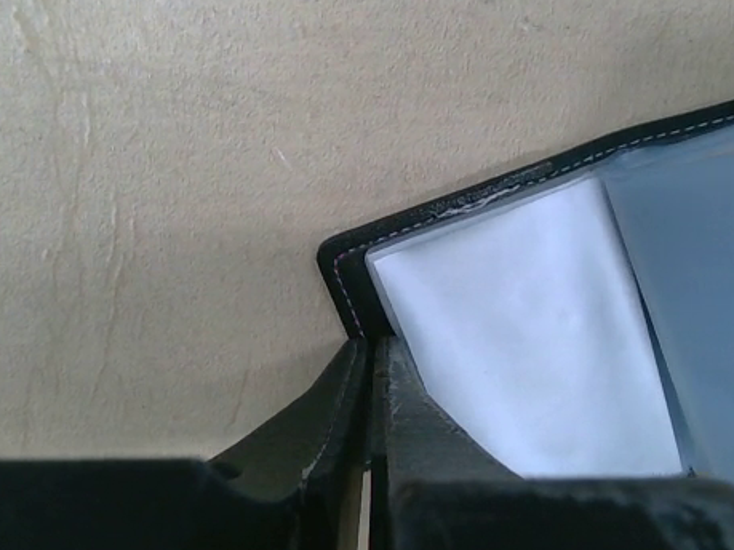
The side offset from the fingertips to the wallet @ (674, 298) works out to 6.8 cm right.
